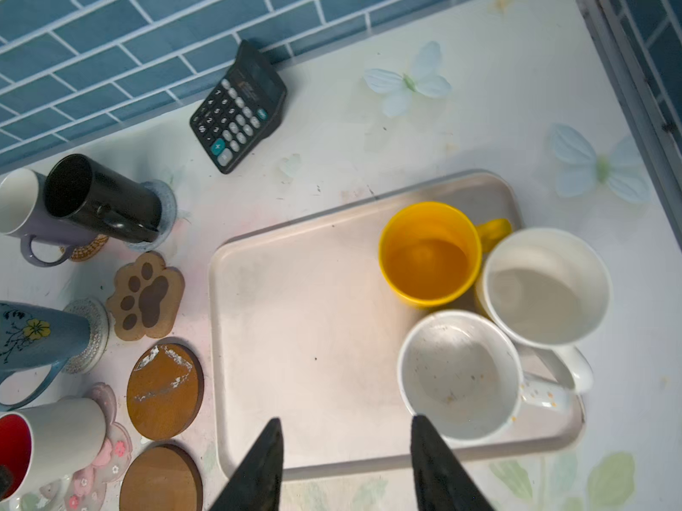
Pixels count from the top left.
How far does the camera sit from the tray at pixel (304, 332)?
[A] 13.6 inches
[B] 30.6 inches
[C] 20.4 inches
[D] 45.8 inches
A
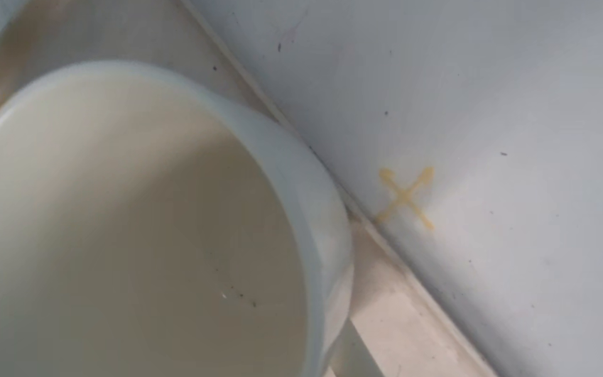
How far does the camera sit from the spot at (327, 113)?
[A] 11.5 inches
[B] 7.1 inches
B
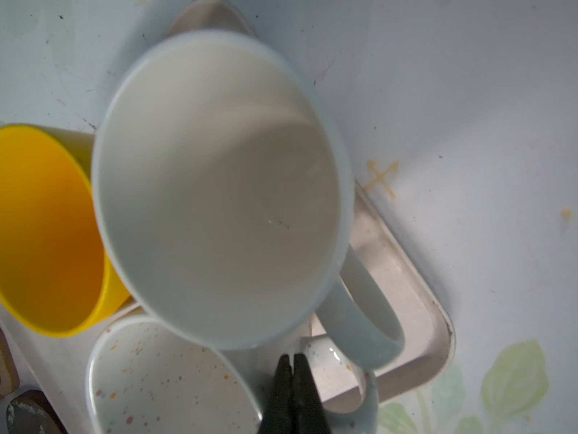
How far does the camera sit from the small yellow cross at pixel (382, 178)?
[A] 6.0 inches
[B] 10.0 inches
A
